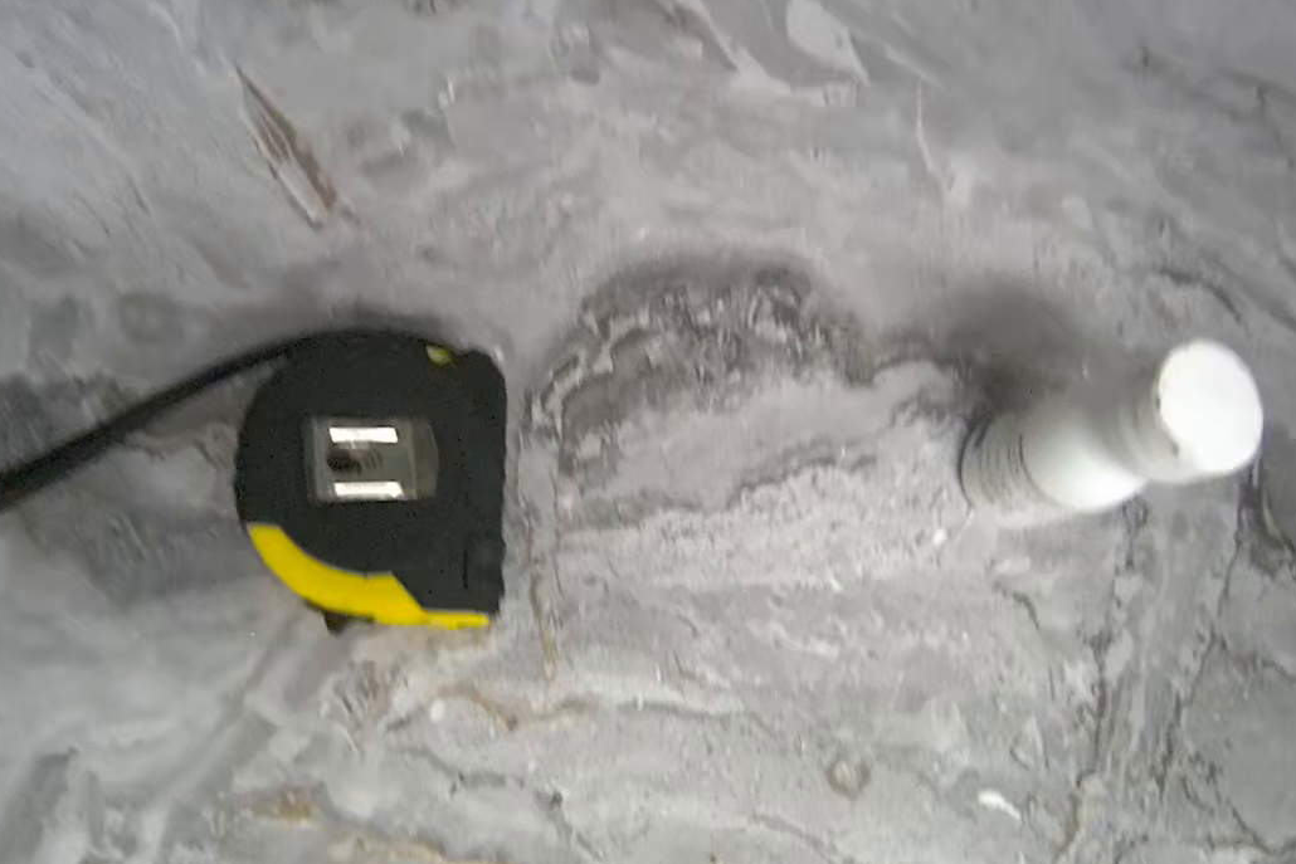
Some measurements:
the white bottle at pixel 1165,425 grip opening (millimeters): 31
